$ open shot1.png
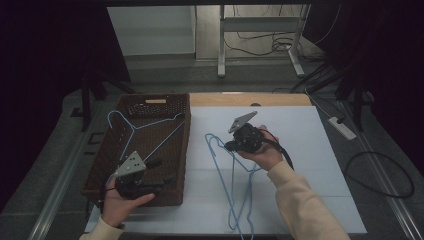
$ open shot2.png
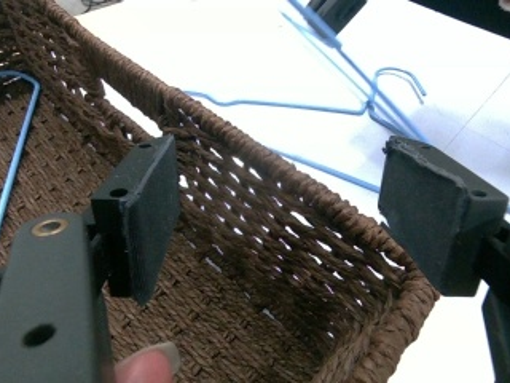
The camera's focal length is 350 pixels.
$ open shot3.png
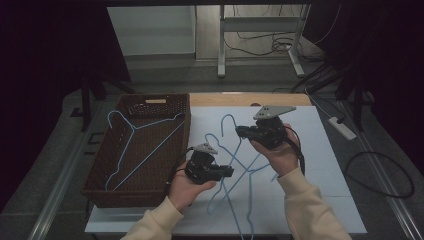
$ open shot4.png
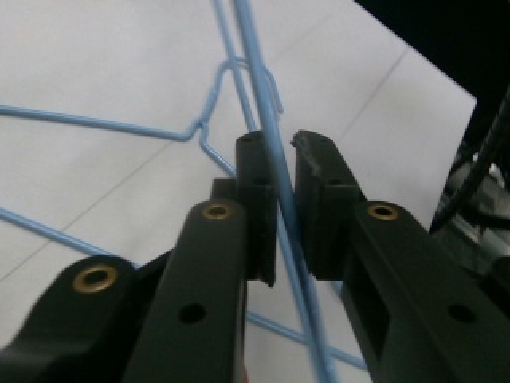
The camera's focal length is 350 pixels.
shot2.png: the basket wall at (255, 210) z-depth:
17.0cm
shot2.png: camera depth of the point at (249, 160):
15.7cm
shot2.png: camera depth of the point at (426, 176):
8.9cm
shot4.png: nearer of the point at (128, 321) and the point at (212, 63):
the point at (128, 321)
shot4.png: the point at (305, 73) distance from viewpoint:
32.7cm
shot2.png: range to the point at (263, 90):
37.2cm
